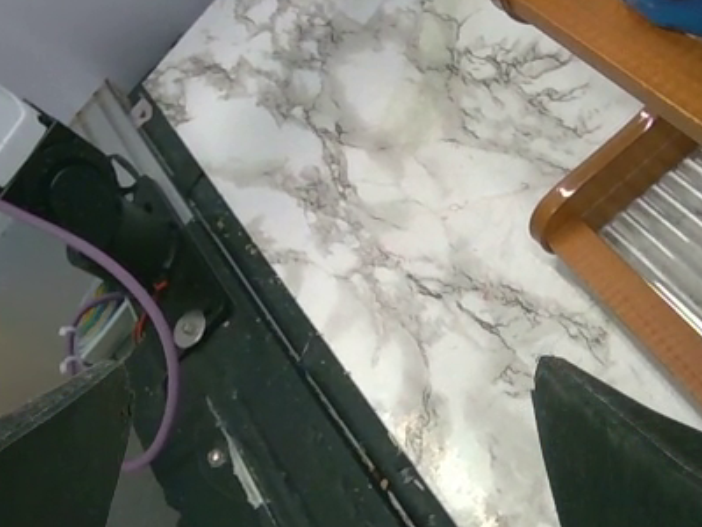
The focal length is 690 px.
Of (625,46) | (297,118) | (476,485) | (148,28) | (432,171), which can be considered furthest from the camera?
(148,28)

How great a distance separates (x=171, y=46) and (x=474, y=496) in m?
0.585

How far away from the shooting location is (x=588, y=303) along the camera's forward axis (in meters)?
0.343

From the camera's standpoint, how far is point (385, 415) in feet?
1.255

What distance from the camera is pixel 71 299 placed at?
0.611 m

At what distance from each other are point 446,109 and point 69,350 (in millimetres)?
361

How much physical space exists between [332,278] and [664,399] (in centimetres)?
21.6

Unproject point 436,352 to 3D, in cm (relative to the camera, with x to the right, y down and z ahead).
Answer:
(4.7, 4.9, 38.2)

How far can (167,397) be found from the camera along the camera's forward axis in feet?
1.519

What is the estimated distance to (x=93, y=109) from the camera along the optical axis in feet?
2.419

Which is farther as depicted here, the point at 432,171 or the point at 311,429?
the point at 432,171

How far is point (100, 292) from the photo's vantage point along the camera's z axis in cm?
58.4

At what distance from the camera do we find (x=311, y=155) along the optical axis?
511 millimetres

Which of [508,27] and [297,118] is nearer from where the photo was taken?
[508,27]

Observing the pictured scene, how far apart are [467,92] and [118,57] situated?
448 millimetres

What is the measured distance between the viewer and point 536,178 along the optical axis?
15.43 inches

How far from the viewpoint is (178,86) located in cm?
66.2

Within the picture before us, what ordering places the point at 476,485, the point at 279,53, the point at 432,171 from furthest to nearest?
the point at 279,53
the point at 432,171
the point at 476,485

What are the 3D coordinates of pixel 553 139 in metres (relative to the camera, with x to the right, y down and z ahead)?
(0.116, -0.071, 0.396)

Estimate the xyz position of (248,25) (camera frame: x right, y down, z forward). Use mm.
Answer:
(-94, -218, 637)

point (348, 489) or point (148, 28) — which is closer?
point (348, 489)

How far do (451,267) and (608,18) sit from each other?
0.206 meters

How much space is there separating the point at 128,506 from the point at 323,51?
369 mm
